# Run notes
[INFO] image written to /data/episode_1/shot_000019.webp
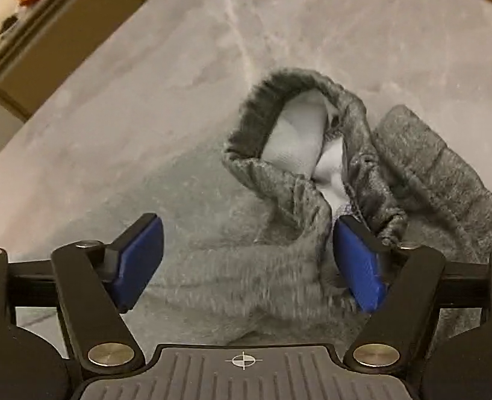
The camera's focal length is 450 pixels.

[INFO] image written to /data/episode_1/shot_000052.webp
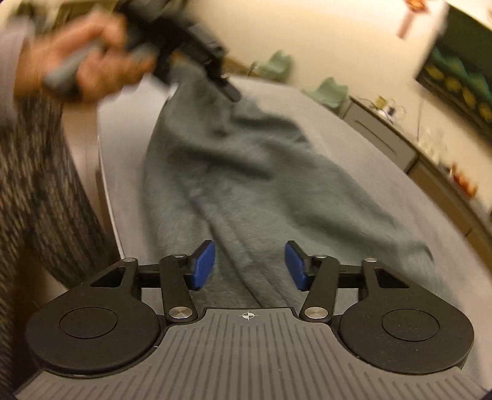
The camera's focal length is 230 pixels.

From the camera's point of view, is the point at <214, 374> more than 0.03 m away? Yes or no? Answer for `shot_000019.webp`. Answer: Yes
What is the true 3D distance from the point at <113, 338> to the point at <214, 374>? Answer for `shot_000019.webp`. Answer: Looks like 0.017 m.
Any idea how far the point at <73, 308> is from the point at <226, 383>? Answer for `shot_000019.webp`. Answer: roughly 0.031 m
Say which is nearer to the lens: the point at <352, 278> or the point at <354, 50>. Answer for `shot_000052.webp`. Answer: The point at <352, 278>.
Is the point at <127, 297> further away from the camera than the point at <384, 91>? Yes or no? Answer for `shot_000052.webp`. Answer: No
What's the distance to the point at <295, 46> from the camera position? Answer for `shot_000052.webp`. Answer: The point at <295, 46> sits about 1.971 m away.
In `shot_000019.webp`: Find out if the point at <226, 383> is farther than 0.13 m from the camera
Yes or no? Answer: No
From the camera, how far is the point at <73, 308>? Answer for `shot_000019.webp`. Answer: It's 0.073 m away.
